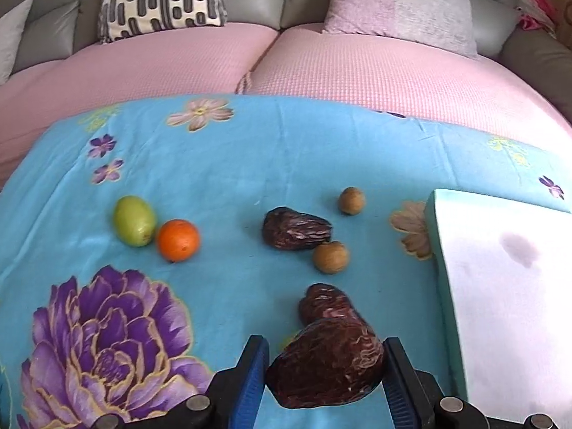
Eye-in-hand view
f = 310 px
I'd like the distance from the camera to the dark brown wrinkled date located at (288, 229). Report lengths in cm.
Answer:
22.8 cm
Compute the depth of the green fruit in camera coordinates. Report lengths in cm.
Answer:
22.1 cm
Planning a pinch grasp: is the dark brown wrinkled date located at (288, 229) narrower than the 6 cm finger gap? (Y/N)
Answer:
Y
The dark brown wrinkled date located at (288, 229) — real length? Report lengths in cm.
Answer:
5.1 cm
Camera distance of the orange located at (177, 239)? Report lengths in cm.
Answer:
21.8 cm
